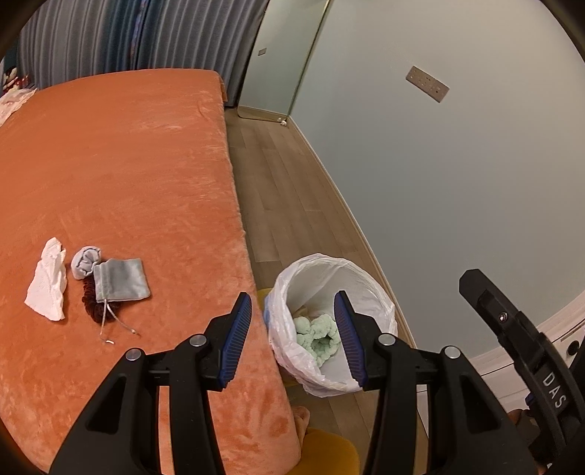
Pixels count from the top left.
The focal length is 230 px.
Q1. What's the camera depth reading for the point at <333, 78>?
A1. 1.32 meters

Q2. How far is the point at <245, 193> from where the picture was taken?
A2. 1.22 meters

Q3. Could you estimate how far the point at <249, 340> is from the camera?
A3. 0.33 meters

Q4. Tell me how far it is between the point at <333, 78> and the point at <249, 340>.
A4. 1.67 meters

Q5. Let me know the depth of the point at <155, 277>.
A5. 0.32 meters

